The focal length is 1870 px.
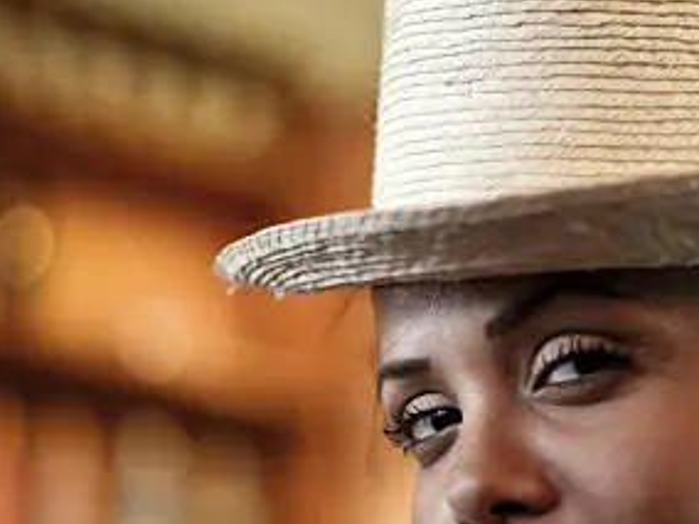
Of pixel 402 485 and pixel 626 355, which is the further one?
pixel 402 485

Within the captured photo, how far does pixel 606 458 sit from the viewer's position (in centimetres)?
101

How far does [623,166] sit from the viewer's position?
43.4 inches

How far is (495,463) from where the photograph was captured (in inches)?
40.4

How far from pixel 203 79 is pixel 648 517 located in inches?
109

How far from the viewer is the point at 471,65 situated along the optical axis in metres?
1.15

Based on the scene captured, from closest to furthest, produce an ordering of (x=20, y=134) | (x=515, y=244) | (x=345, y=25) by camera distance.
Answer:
(x=515, y=244) → (x=20, y=134) → (x=345, y=25)

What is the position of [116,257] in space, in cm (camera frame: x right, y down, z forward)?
(-43, -1, 347)

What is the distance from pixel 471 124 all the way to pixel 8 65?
2.45 meters

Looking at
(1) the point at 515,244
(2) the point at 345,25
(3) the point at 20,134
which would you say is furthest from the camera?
(2) the point at 345,25

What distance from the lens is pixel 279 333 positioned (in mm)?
3633

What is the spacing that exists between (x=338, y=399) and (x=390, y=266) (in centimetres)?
237

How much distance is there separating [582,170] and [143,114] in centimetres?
244

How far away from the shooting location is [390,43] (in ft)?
4.03

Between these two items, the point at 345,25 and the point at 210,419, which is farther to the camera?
the point at 345,25

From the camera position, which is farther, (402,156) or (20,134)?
(20,134)

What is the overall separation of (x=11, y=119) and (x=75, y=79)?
43 cm

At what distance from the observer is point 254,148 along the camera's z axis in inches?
144

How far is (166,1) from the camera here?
151 inches

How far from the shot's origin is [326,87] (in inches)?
158

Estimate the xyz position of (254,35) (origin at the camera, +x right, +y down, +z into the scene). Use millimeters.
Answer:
(-200, -479, 3968)

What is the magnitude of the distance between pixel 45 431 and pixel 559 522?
2.23 m

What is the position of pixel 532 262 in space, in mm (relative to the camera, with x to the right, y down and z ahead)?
(102, 0, 1040)
